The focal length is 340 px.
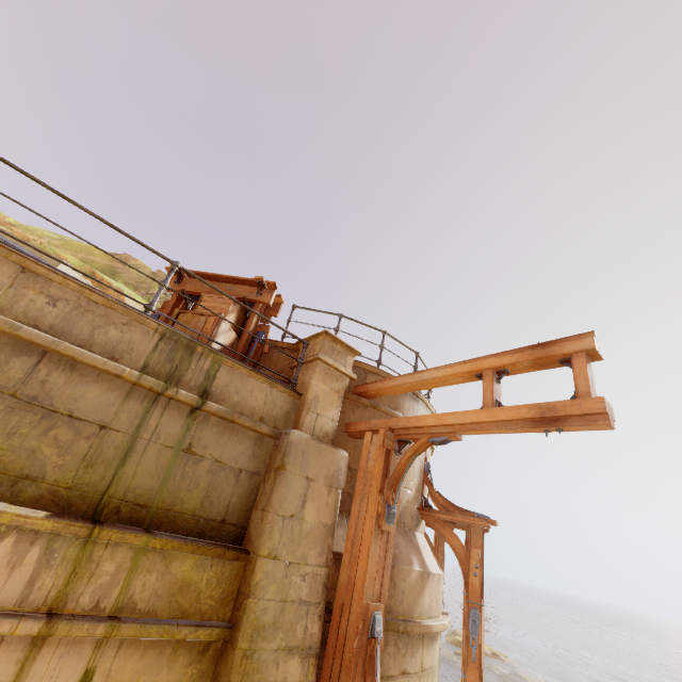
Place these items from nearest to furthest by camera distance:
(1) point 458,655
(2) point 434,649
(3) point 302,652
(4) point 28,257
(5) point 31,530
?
(5) point 31,530
(4) point 28,257
(3) point 302,652
(2) point 434,649
(1) point 458,655

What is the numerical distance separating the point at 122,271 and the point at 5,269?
869 inches

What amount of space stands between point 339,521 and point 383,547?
2.92ft

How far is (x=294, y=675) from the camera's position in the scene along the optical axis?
3.61 meters

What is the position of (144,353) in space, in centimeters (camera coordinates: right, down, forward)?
(-227, 14, 395)

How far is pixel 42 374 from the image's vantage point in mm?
3303

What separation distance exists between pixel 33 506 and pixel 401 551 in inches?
184

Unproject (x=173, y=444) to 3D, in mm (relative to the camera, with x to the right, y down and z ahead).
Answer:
(-1926, 1193, 3914)

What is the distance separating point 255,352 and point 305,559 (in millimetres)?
3299

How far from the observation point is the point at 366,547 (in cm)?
435

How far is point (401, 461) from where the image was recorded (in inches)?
184

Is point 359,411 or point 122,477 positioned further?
point 359,411

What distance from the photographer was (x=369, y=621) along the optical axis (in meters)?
3.90

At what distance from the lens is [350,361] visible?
5.85 metres

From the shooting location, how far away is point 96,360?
3514 millimetres

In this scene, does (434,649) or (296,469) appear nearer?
(296,469)

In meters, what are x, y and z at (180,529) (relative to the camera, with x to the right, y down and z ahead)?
(-1.77, 2.07, 3.76)

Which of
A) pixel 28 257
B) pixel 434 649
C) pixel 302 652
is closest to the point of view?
pixel 28 257

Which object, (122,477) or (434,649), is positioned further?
(434,649)

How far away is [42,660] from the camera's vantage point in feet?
8.96

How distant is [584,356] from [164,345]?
4.71 m

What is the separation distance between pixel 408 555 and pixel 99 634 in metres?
4.08

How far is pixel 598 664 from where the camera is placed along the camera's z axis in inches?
1607
